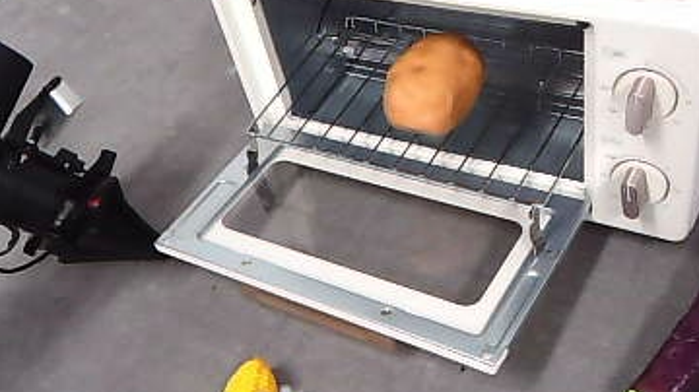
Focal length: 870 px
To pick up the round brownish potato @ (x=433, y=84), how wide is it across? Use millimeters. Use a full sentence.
Measured across, the round brownish potato @ (x=433, y=84) comes to 65 mm.
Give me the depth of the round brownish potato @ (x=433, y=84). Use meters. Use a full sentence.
The camera is separated from the round brownish potato @ (x=433, y=84) by 0.608 m.
